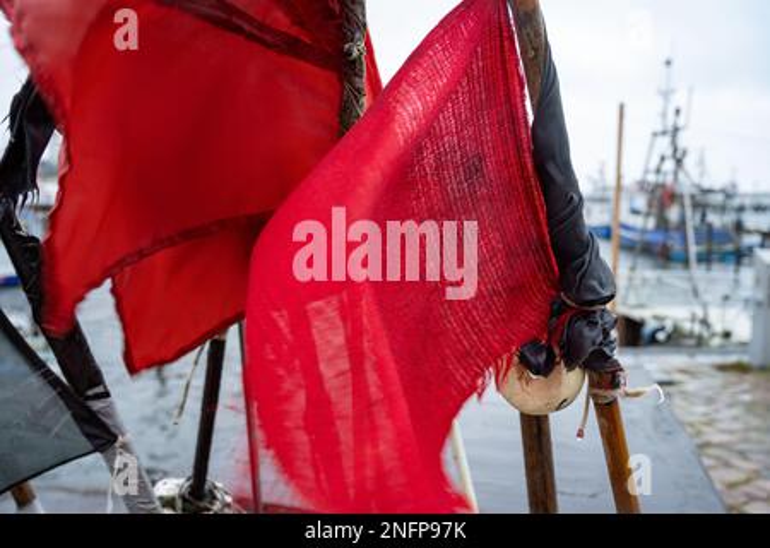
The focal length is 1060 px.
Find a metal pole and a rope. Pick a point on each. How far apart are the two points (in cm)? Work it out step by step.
Metal pole: at (252, 432), depth ≈ 127.9 cm
Rope: at (615, 396), depth ≈ 115.6 cm
Offset across the image ≈ 41.7 cm
Depth offset = 127.9 − 115.6 = 12.3 cm
Distance = √(offset across the image² + depth offset²) = √(41.7² + 12.3²) = 43.5 cm
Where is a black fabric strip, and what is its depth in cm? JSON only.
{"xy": [567, 201], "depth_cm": 106.4}
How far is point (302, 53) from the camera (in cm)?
118.4
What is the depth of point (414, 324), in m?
1.011
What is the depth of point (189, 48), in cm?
116.7
